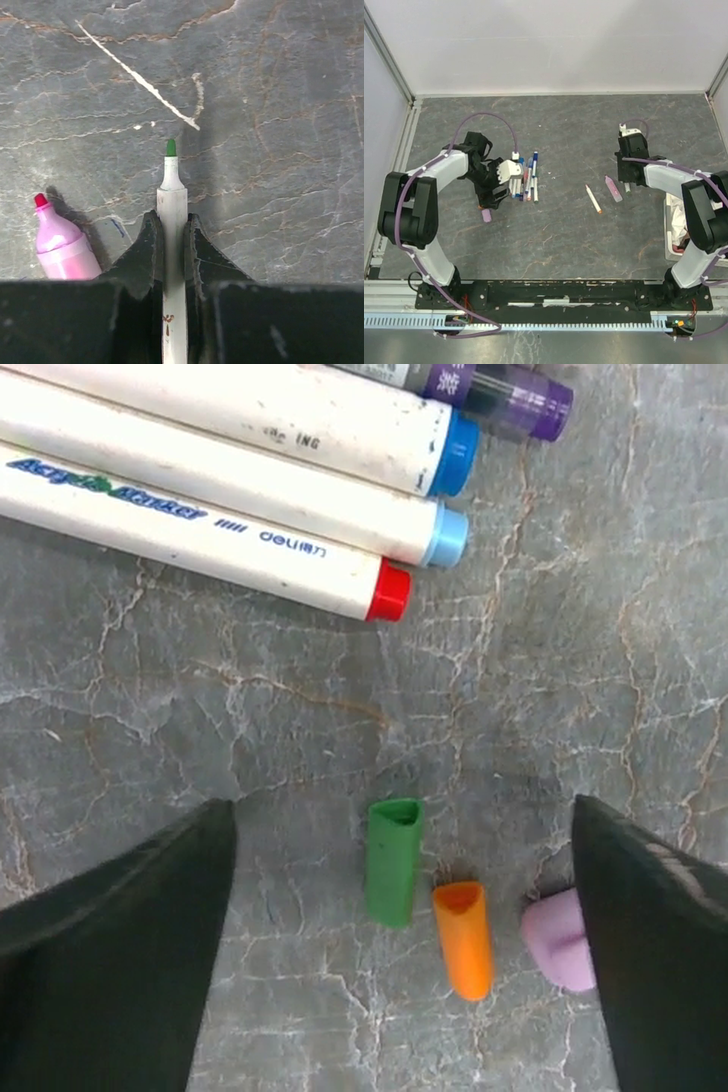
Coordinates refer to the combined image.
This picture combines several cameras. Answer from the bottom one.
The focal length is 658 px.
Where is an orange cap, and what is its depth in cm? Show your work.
Pixel: (463, 938)
Edges: (439, 945), (491, 938)
Apparent size = √((491 − 439)² + (945 − 938)²) = 52 px
Real size ≈ 1.3 cm
Distance from the camera = focal length × real size ÷ apparent size = 658 × 1.3 ÷ 52 = 16.4 cm
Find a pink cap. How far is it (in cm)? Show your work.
Pixel: (557, 940)
Edges: (546, 895), (566, 990)
Apparent size = √((566 − 546)² + (990 − 895)²) = 97 px
Real size ≈ 2.4 cm
Distance from the camera = focal length × real size ÷ apparent size = 658 × 2.4 ÷ 97 = 16.3 cm
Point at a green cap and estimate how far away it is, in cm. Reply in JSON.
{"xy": [392, 861], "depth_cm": 15.3}
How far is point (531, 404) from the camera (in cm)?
11.1
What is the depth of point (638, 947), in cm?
10.6
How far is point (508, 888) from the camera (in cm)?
16.6
